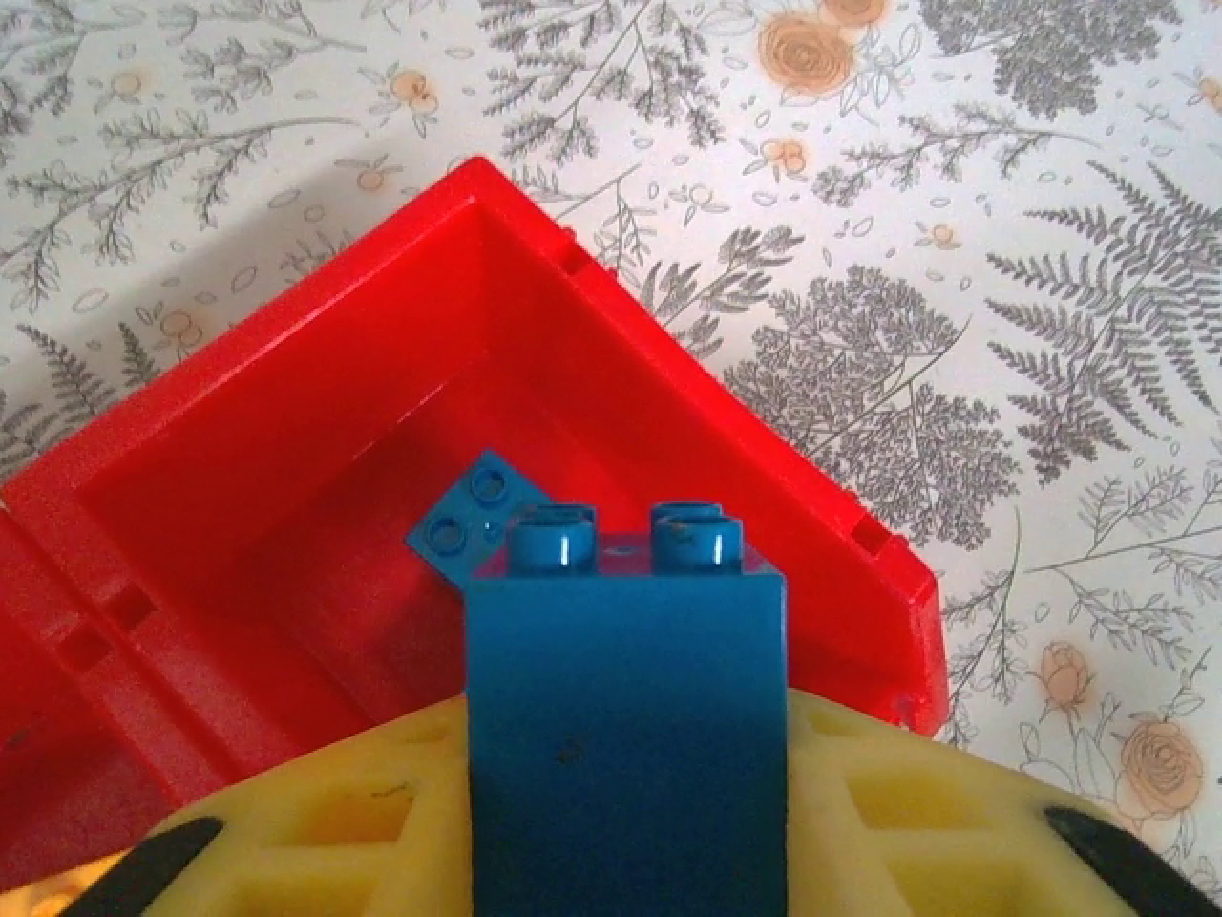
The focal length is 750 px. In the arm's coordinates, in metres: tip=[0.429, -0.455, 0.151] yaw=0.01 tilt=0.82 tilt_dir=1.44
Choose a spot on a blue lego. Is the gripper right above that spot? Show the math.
Blue lego: at (625, 654)
Where the gripper would land: (631, 732)
Error right in the image ≈ -0.004 m
Error up in the image ≈ 0.007 m
Image right, in the arm's axes = (cos(yaw), sin(yaw)) = (cos(0.01), sin(0.01)) = (1.000, 0.010)
Image up, in the arm's axes = (-sin(yaw), cos(yaw)) = (-0.010, 1.000)
Move = error right · image right + error up · image up = -0.004 · (1.000, 0.010) + 0.007 · (-0.010, 1.000) = (-0.004, 0.007) m
Target = tip + move = (0.429, -0.455) + (-0.004, 0.007) = (0.425, -0.448) m
Length of the move = √((-0.004)² + 0.007²) = 0.008 m
Lined up (within 0.02 m)? 0.008 < 0.02, so yes
